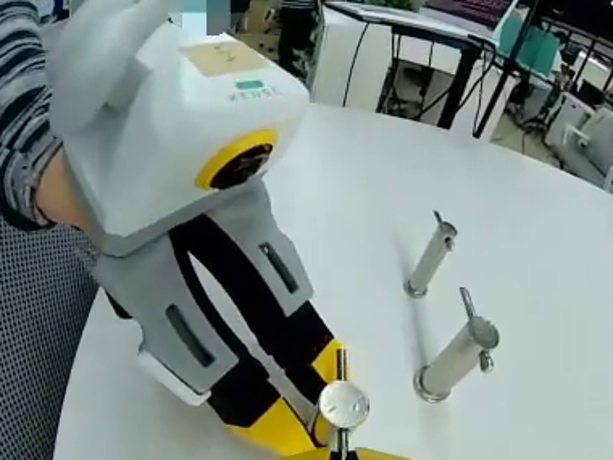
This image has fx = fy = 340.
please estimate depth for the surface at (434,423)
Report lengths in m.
Estimated at 0.167 meters.
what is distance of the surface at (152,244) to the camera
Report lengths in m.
0.116 meters from the camera.
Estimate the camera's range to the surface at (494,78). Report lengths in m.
1.659 meters from the camera.
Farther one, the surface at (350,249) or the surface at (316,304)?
My answer is the surface at (350,249).
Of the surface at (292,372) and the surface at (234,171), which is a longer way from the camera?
That's the surface at (292,372).
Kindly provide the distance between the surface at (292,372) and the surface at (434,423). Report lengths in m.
approx 0.096 meters
